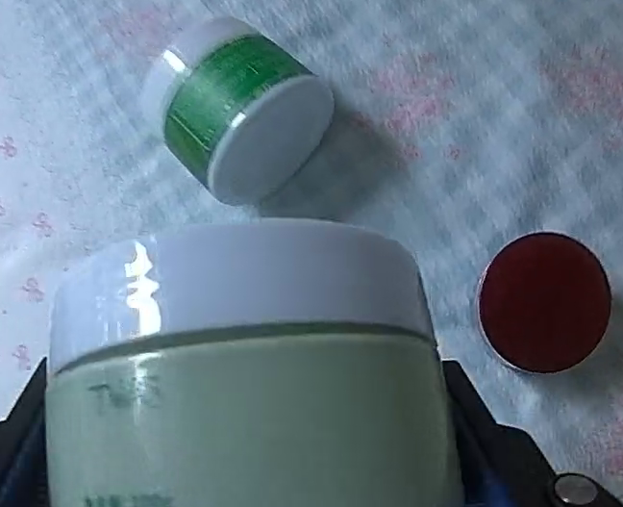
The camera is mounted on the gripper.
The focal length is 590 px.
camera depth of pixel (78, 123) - 34 cm
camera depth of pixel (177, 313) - 8 cm
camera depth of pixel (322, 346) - 8 cm
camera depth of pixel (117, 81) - 34 cm
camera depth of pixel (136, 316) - 8 cm
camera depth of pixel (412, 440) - 8 cm
